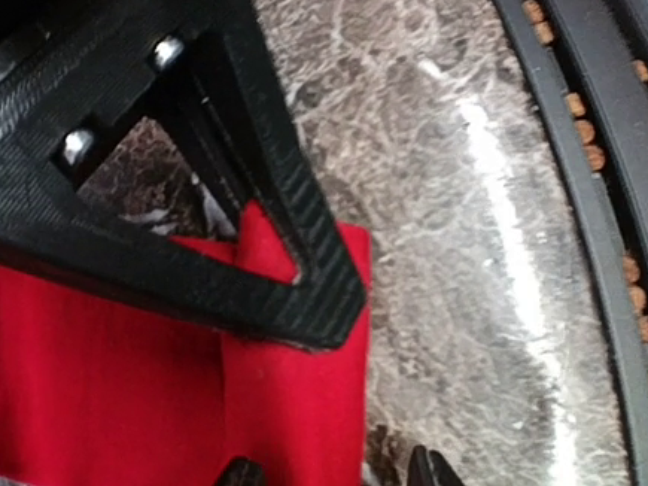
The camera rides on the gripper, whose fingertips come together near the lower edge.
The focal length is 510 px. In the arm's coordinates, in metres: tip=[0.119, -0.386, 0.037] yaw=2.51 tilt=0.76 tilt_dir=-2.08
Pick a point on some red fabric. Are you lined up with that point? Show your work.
Red fabric: pixel (116, 404)
Going straight down, the gripper lands at: (339, 464)
Error right in the picture ~ -0.061 m
Error up in the picture ~ 0.010 m
Picture right, in the arm's axes = (cos(yaw), sin(yaw)) = (cos(2.51), sin(2.51)) = (-0.807, 0.590)
Picture up, in the arm's axes = (-sin(yaw), cos(yaw)) = (-0.590, -0.807)
Move = error right * picture right + error up * picture up = -0.061 * (-0.807, 0.590) + 0.010 * (-0.590, -0.807) = (0.043, -0.044) m
Target = tip + move = (0.119, -0.386) + (0.043, -0.044) = (0.162, -0.430) m
Distance to move = sqrt(0.043**2 + (-0.044)**2) = 0.062 m
Lined up (within 0.02 m)? 0.062 >= 0.02, so no
